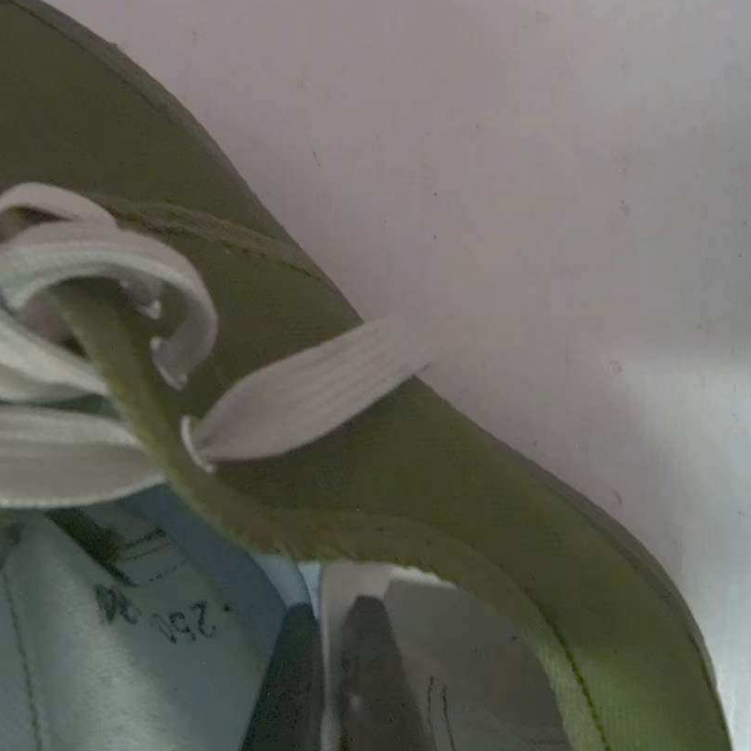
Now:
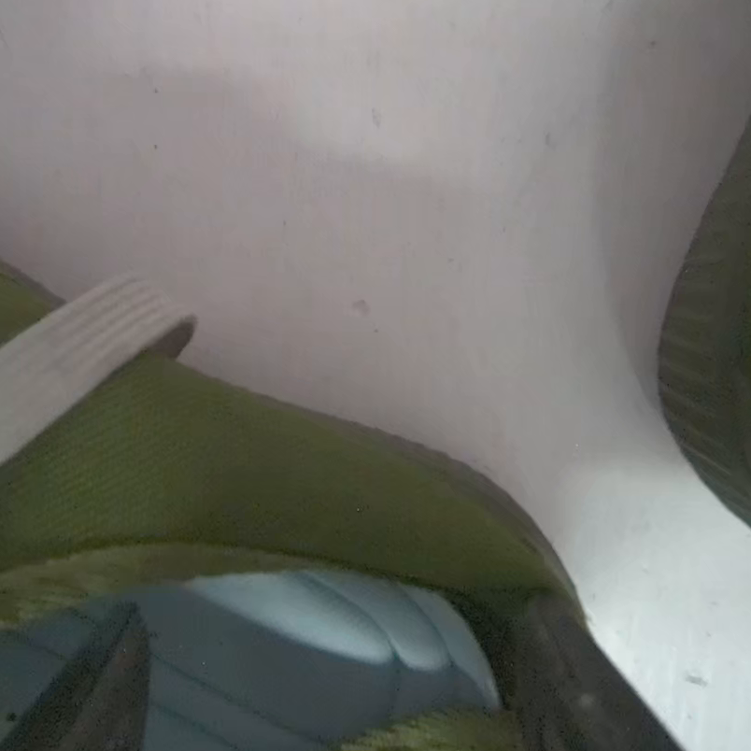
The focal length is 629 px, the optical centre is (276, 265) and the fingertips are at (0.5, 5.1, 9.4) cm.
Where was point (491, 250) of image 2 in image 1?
[741, 319]
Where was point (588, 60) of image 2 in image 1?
out of view
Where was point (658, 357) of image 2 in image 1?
out of view
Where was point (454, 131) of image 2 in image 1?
[698, 216]
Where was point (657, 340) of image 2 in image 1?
out of view
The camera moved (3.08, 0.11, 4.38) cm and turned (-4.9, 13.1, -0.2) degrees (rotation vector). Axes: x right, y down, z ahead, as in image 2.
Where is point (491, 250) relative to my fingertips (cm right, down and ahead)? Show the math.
Match in image 1: (741, 319)
Lens distortion: small
Corrected for the turn = (741, 319) rotated by (4.9, -13.1, 0.2) degrees = (547, 263)
Shift in x = 547 - 491 = 56 px
Pixels from centre = 547 - 276 = 271 px
Depth = (focal length × move right - pixels from centre × move ahead) / shift = (629 × 3.08 - 271 × 4.38) / 56 = (1937.32 - 1186.98) / 56 = 750.34 / 56 = 13.4 cm
Right of the camera = (x - centre x) × depth / focal length = (491 - 276) × 13.4 / 629 = 4.6 cm
Down from the camera = (y - centre y) × depth / focal length = (250 - 265) × 13.4 / 629 = -0.3 cm
From the fingertips = (right, down, depth) - fingertips = (4.6, -0.3, 13.4) - (0.5, 5.1, 9.4) = (4.1, -5.4, 4.0) cm
Between the fingers? no
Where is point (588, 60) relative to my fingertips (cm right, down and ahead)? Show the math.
Match in image 1: out of view, so can't triangulate
Depth by eye ≈ 13.4 cm
Right of the camera ≈ 6.6 cm
Down from the camera ≈ -4.1 cm
From the fingertips = (right, down, depth) - fingertips = (6.6, -4.1, 13.4) - (0.5, 5.1, 9.4) = (6.1, -9.2, 4.0) cm
Between the fingers? no
